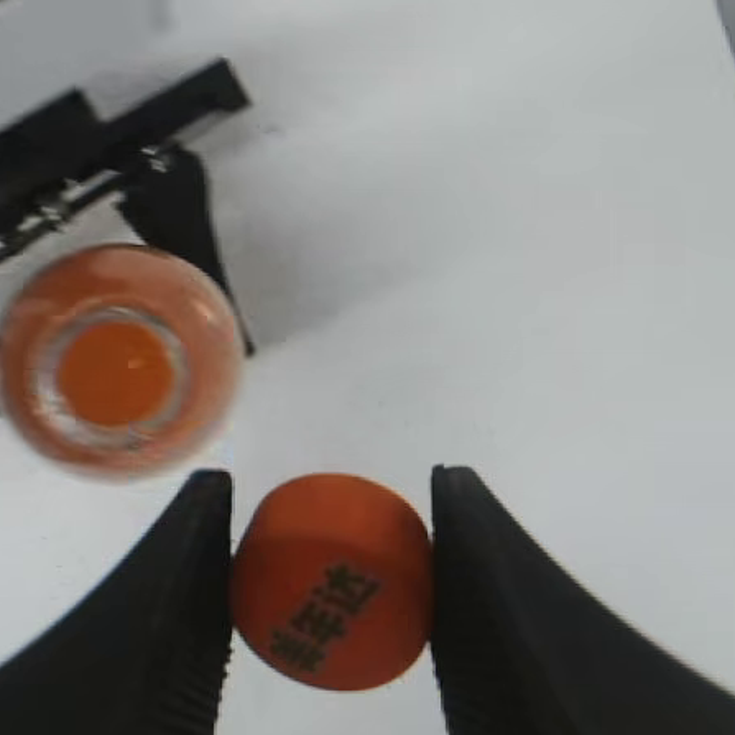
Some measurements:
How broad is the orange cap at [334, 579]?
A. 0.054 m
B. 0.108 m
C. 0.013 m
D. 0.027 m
D
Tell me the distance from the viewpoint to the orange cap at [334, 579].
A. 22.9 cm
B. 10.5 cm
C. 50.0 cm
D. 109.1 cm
B
